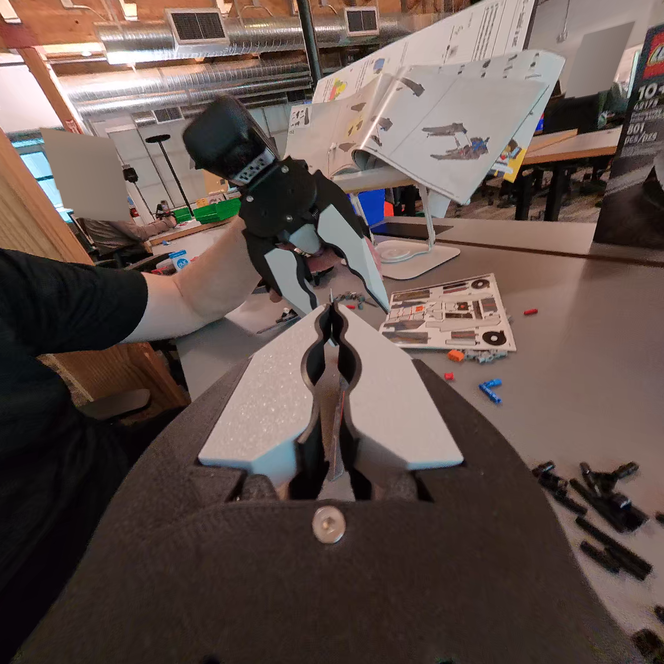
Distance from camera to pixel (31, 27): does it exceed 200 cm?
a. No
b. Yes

b. Yes

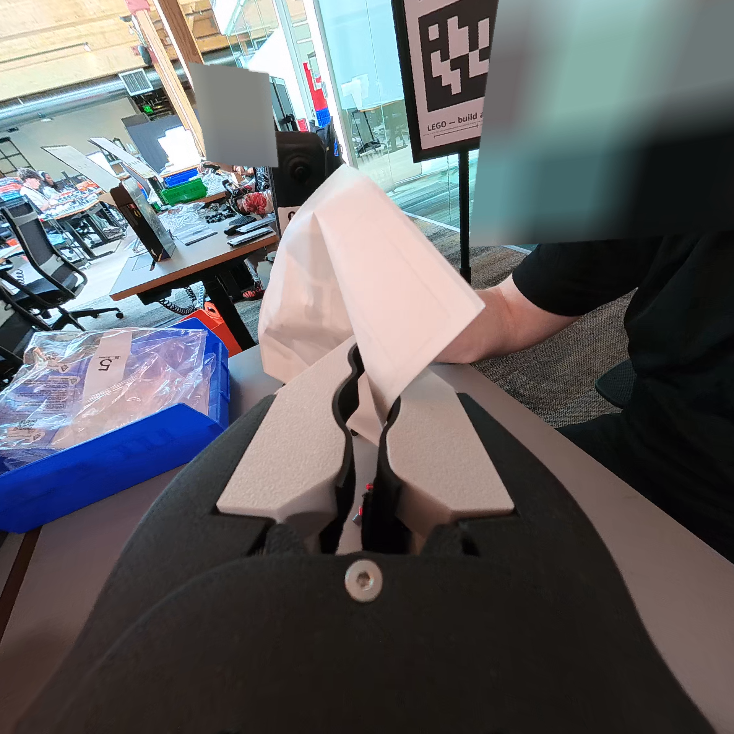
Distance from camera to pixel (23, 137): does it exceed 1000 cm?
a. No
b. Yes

a. No

